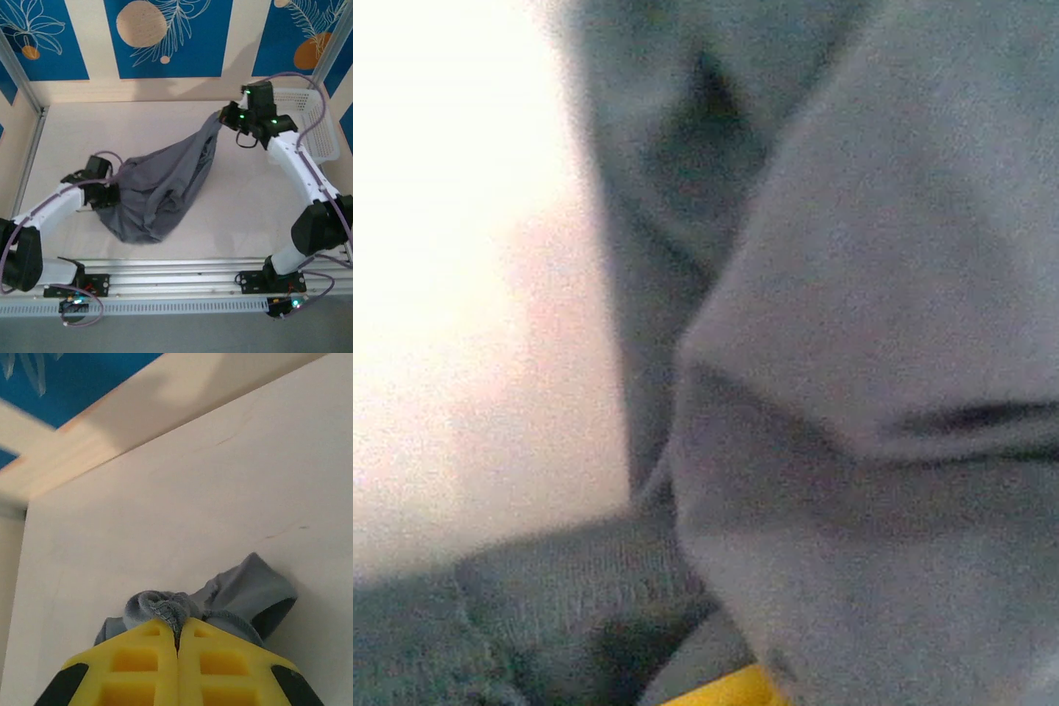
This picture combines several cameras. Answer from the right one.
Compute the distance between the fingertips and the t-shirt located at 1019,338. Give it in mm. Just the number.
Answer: 51
